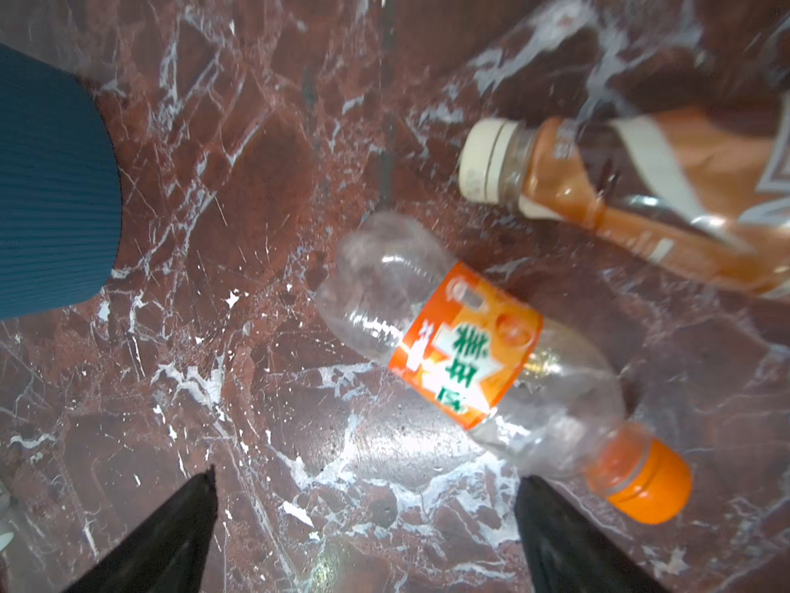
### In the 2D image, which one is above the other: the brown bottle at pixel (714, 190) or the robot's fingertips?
The brown bottle at pixel (714, 190)

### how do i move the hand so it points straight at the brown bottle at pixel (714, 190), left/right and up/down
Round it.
Right 0.10 m, up 0.07 m

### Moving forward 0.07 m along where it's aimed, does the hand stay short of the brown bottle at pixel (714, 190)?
No

